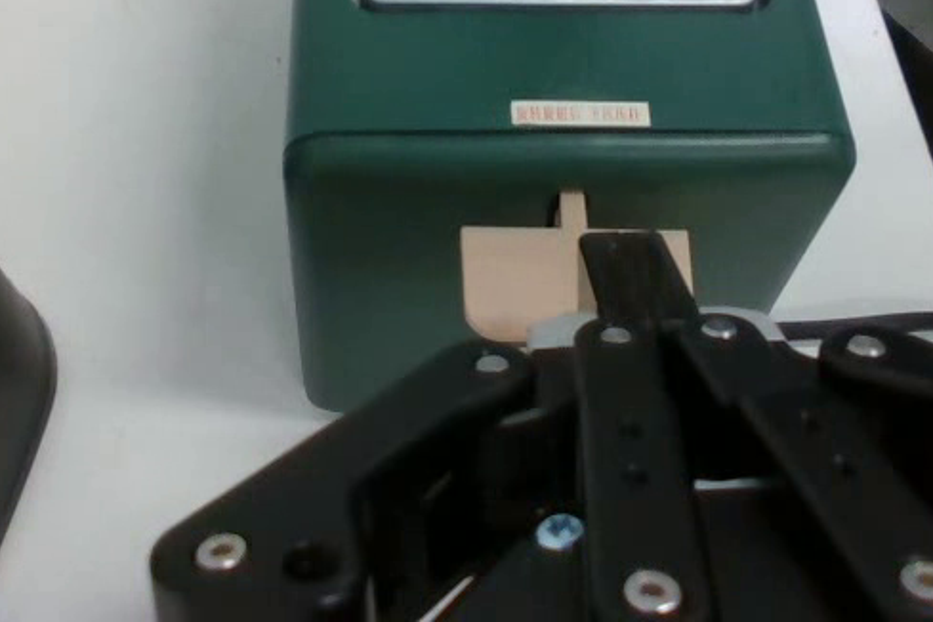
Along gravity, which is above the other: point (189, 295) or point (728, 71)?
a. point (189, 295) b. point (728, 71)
b
